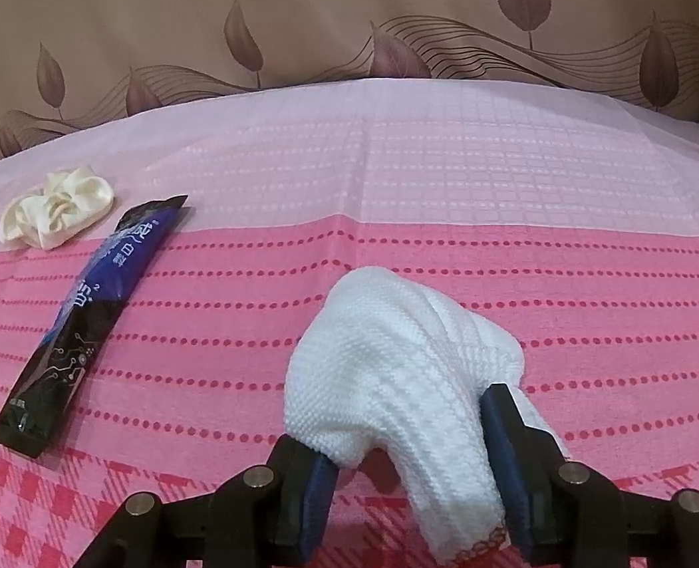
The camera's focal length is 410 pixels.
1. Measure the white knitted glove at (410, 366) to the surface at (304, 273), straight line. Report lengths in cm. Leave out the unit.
9.7
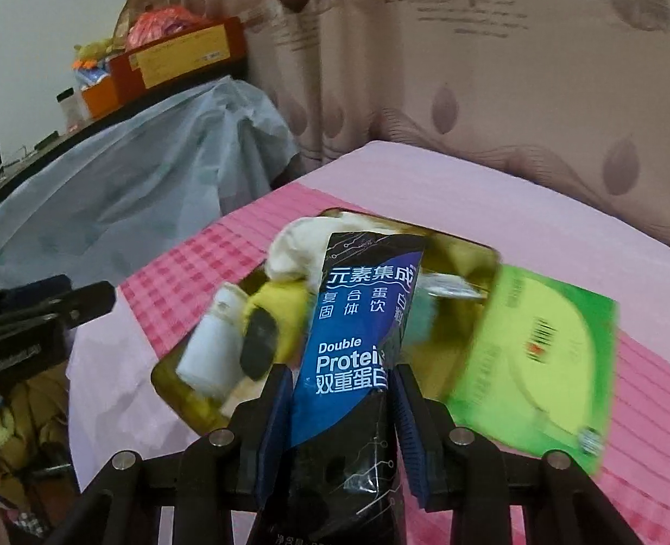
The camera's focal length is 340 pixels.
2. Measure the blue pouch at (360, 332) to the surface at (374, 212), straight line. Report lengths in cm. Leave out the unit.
30.6
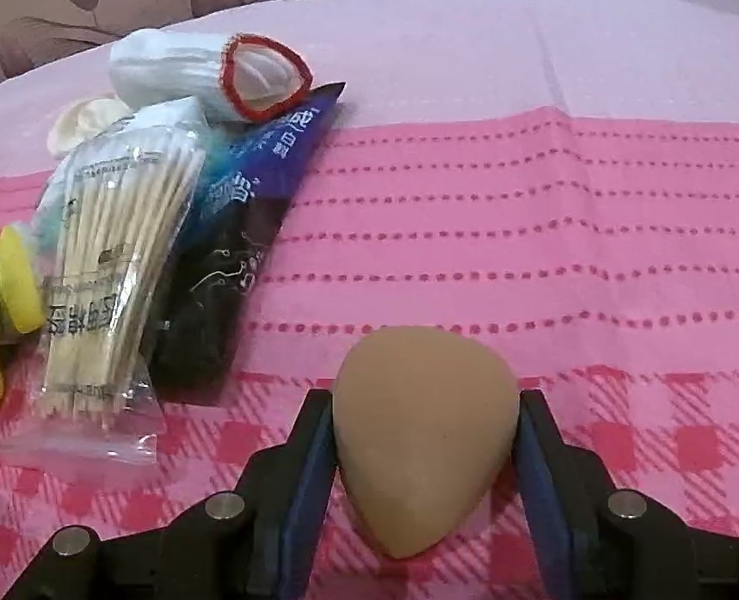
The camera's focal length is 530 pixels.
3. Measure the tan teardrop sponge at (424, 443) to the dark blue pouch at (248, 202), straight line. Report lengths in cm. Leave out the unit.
12.2
